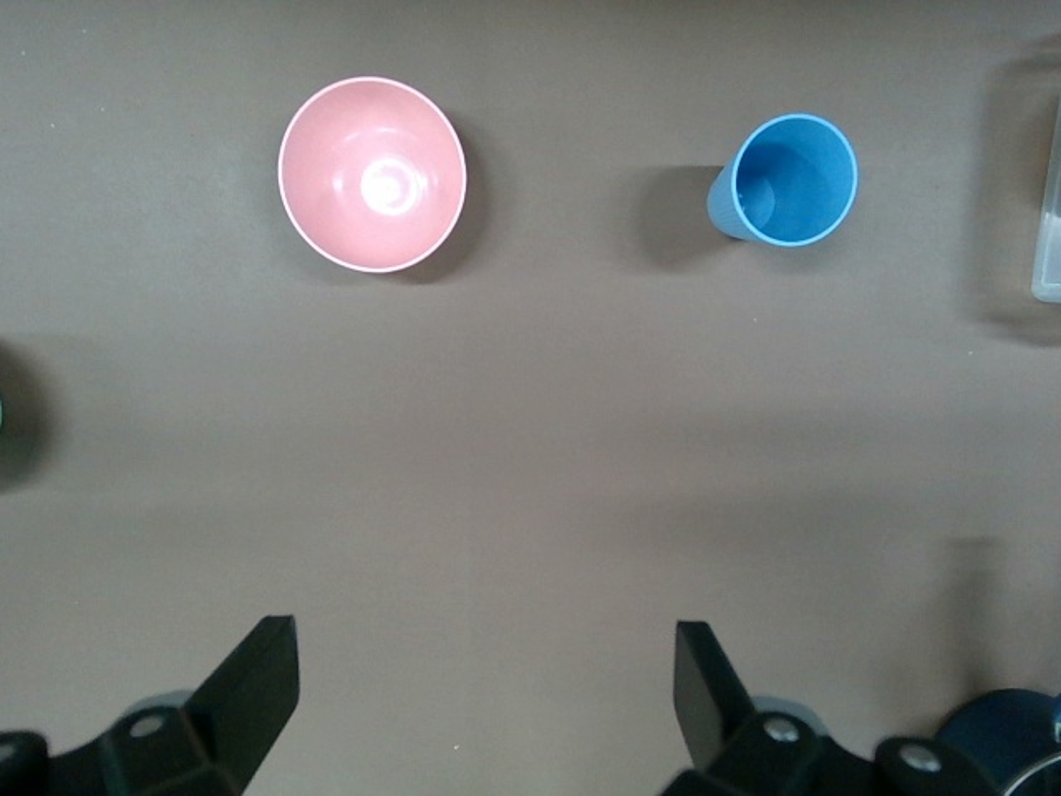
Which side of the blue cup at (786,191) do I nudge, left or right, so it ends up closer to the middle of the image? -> right
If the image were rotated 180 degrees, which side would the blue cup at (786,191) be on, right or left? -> left
